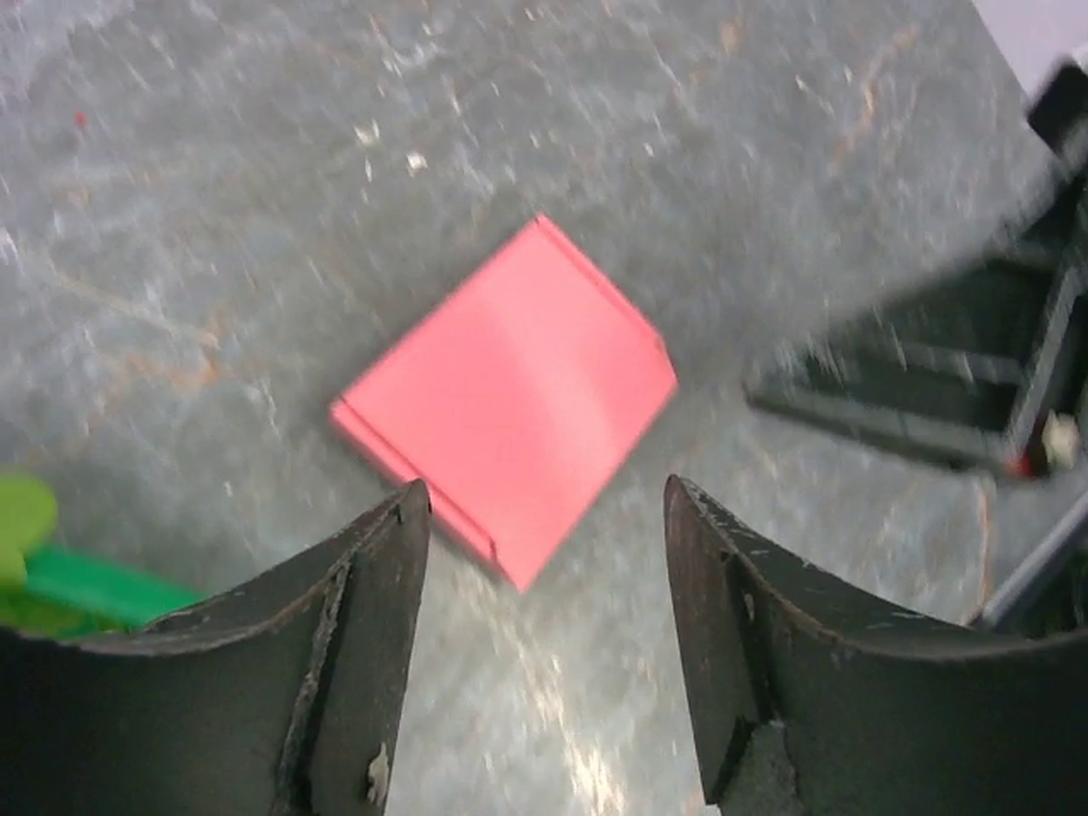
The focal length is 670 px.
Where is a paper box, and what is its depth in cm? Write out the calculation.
Position in the image: (507, 395)
Edge pixels: (432, 313), (608, 481)
Span in pixels = √((608 - 432)² + (481 - 313)²) = 243 px
Real span ≈ 10.0 cm
Depth = focal length · real span / span in pixels = 670 · 10.0 / 243 = 27.6 cm
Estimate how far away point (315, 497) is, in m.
0.26
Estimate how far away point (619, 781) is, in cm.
27.7
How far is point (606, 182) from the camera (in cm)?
34.7
